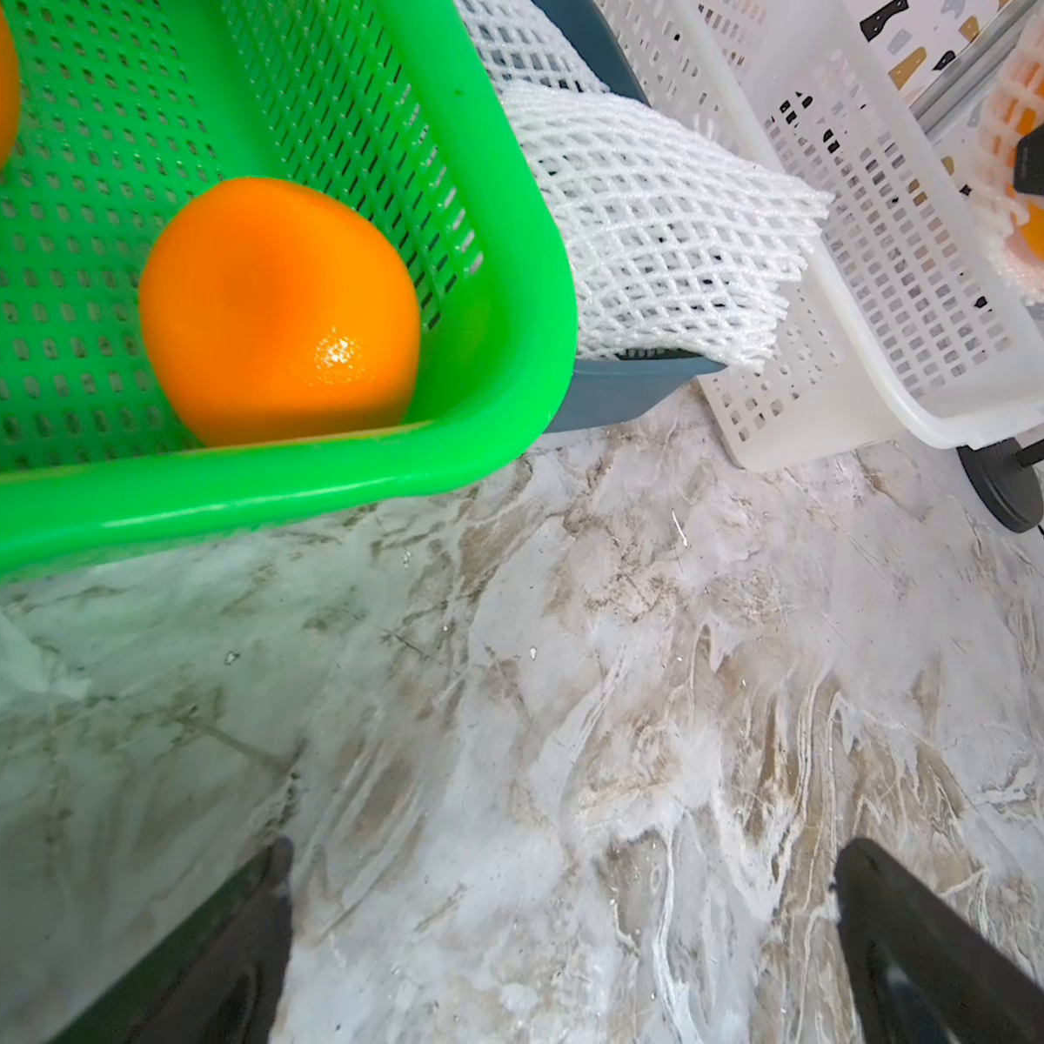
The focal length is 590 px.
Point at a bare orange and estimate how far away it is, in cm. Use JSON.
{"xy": [278, 306], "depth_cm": 14.2}
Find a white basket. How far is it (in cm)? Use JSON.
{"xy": [766, 74], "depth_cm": 44.6}
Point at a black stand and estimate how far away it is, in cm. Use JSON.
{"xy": [998, 465], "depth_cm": 51.6}
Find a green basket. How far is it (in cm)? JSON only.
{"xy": [337, 121], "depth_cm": 19.7}
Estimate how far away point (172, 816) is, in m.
0.15
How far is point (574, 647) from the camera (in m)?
0.23
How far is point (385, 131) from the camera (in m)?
0.18
